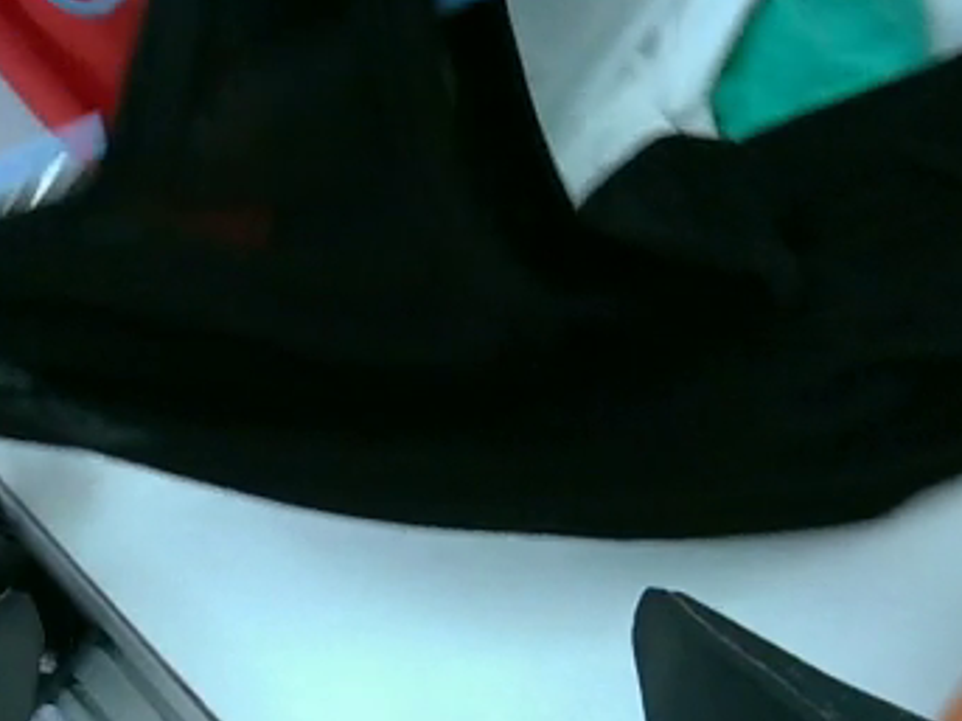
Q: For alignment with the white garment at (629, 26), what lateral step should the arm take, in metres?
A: My estimate is 0.131 m right.
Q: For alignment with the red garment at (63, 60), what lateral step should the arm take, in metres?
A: My estimate is 0.127 m left.
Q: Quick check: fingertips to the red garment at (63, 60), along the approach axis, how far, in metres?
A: Something like 0.385 m.
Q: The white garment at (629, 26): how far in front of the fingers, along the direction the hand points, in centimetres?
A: It's 39.4 cm.
